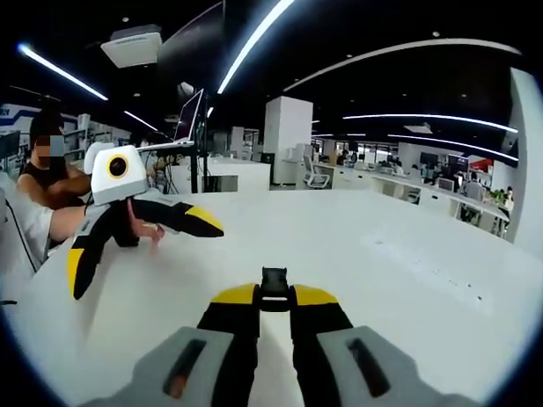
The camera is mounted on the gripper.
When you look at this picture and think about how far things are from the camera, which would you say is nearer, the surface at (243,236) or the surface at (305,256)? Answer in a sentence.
Looking at the surface at (243,236) and the surface at (305,256), what sits nearer the lens is the surface at (305,256).
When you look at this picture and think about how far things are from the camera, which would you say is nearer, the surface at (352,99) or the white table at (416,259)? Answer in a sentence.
Looking at the surface at (352,99) and the white table at (416,259), what sits nearer the lens is the white table at (416,259).
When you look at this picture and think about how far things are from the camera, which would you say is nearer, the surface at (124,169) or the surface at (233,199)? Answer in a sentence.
Looking at the surface at (124,169) and the surface at (233,199), what sits nearer the lens is the surface at (124,169).
